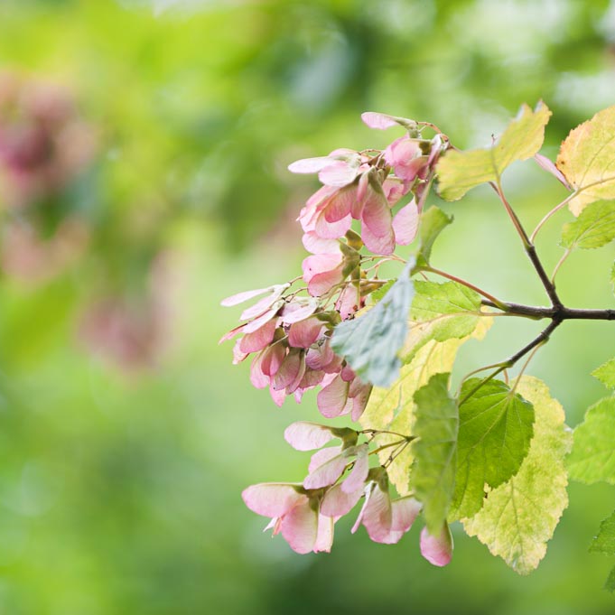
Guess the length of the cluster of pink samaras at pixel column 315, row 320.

5.5 inches.

